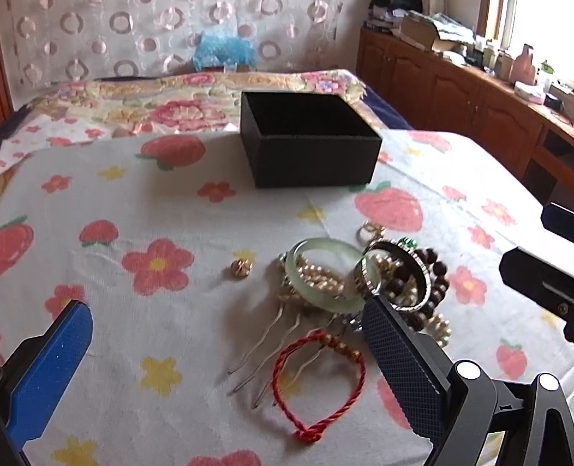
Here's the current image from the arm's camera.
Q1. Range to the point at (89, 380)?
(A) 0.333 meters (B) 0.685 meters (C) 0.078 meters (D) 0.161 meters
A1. (D)

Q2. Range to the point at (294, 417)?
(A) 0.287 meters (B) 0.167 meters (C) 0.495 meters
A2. (B)

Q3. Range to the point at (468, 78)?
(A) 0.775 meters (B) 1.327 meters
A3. (B)

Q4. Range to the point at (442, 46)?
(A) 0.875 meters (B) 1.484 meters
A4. (B)

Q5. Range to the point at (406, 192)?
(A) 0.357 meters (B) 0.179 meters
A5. (A)

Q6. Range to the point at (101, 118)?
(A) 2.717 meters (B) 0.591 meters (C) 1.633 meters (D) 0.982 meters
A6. (D)

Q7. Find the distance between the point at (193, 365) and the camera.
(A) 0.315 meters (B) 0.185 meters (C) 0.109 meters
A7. (B)

